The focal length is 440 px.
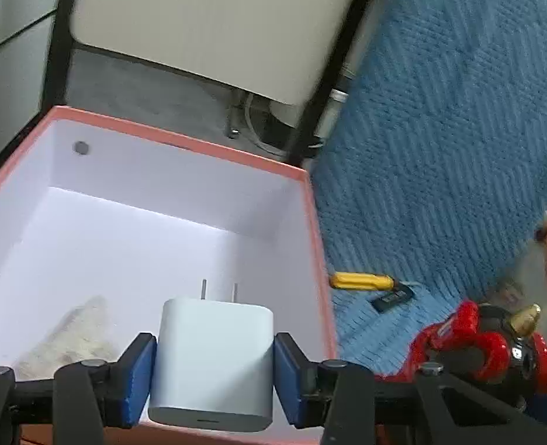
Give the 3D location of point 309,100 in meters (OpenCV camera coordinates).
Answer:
(0.044, -0.141, 0.497)

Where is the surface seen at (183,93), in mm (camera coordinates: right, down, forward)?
(-364, -542, 1757)

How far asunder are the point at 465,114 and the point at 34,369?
1.748 feet

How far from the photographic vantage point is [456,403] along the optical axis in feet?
0.278

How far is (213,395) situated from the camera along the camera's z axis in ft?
0.424

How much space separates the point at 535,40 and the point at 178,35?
42.9 cm

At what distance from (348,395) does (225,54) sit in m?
0.449

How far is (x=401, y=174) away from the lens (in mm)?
532

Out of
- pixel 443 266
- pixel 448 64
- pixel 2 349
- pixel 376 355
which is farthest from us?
pixel 443 266

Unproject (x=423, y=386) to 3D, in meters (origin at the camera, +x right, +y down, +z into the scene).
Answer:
(0.034, 0.036, 0.089)

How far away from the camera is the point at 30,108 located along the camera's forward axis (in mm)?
696

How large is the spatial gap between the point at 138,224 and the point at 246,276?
5.72 inches

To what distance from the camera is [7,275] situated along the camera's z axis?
388 mm

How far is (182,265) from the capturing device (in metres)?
0.494

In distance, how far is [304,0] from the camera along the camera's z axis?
1.425ft

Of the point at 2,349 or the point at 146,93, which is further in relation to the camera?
the point at 146,93

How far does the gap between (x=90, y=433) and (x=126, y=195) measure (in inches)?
19.13

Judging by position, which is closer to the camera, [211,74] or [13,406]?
[13,406]

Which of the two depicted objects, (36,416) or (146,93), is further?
(146,93)

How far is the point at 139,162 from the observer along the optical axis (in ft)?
1.630

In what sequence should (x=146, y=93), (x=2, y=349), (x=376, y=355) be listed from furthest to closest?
(x=146, y=93), (x=376, y=355), (x=2, y=349)

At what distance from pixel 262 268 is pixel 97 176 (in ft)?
0.760

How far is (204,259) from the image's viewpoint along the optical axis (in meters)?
0.514
